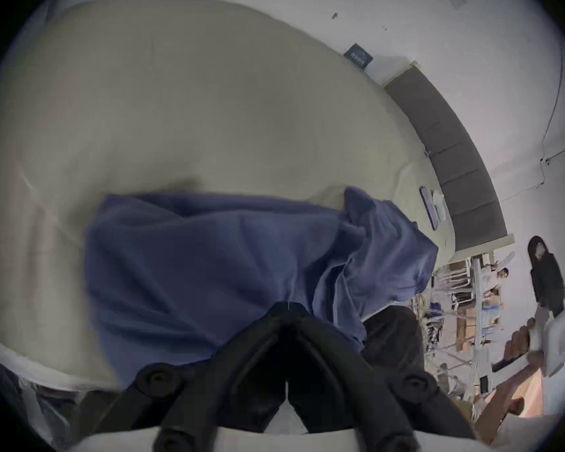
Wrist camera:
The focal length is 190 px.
[request] What's the length of the vector from the spot at pixel 219,145 to the spot at pixel 176,78? Use millimeters. Number only.
[reply] 122
[request] For this image, determine the depth of the spot at pixel 178,159. Use millimeters. Number only.
[reply] 143
[request] Along the viewing direction, how far away is the spot at pixel 390,133? Use millimeters. Number only.
[reply] 513
[request] I'd like the distance from the camera to the spot at pixel 322,190. Use millimeters. Number only.
[reply] 230
[request] Which is the far one, the spot at pixel 374,181 or the spot at pixel 219,145?
[reply] spot at pixel 374,181
